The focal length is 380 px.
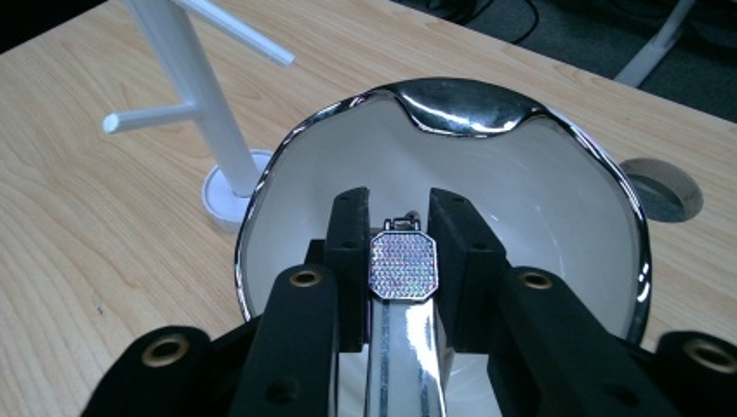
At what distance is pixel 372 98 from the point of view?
0.436 ft

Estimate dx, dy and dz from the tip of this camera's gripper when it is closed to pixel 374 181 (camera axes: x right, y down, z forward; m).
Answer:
(-0.006, -0.019, 0.069)

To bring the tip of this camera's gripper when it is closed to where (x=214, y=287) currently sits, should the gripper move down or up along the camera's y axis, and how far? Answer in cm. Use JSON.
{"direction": "down", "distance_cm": 3.9}

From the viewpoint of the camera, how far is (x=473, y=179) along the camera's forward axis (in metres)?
0.17

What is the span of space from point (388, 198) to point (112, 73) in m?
0.31

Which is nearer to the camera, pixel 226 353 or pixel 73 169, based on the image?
pixel 226 353

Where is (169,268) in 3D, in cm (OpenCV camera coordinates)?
(-12.0, 3.7, 22.8)

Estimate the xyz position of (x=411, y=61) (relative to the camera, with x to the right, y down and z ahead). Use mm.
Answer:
(36, -124, 318)

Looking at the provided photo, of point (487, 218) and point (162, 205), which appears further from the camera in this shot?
point (162, 205)

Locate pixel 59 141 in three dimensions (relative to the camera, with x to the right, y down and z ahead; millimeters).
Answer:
(-244, -53, 297)

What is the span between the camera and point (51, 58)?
0.36 metres

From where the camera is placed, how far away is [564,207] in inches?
5.45

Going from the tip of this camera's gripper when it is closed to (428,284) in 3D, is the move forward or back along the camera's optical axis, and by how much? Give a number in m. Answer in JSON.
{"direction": "back", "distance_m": 0.024}

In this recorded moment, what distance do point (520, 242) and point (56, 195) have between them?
0.31m

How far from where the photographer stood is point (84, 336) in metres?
0.21

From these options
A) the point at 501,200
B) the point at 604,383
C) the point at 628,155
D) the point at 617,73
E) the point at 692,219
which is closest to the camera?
the point at 604,383

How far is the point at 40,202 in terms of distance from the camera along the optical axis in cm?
26.4

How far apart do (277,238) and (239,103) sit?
194 mm

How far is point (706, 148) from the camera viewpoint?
24.6 cm

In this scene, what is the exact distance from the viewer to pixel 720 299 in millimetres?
193

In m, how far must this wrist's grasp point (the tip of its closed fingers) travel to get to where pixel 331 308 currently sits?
0.05

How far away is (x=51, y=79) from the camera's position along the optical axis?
0.34 meters

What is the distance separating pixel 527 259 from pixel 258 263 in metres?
0.11

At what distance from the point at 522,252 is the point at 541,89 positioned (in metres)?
0.18

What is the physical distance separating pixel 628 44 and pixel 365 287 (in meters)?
1.59

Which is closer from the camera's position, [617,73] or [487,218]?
[487,218]

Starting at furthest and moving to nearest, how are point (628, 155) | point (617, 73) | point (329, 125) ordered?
point (617, 73) > point (628, 155) > point (329, 125)
